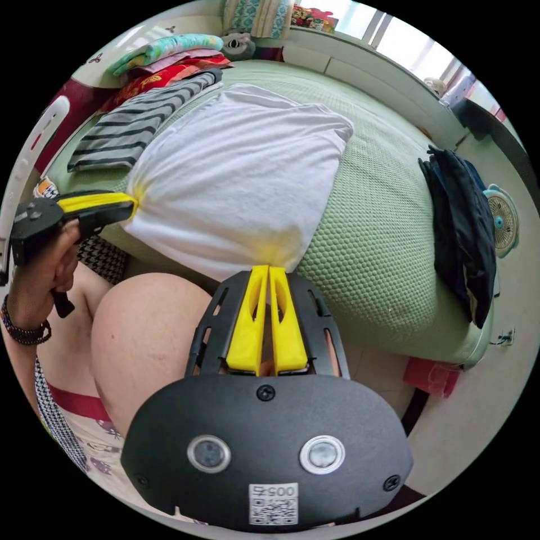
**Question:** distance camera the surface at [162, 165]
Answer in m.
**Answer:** roughly 0.140 m

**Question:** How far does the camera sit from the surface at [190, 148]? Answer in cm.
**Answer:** roughly 14.8 cm

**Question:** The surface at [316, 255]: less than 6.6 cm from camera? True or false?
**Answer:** false

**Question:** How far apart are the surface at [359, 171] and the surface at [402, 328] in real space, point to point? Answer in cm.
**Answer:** roughly 24.4 cm

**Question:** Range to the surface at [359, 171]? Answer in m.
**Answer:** roughly 0.195 m

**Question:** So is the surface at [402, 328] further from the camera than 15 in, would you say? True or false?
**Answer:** false

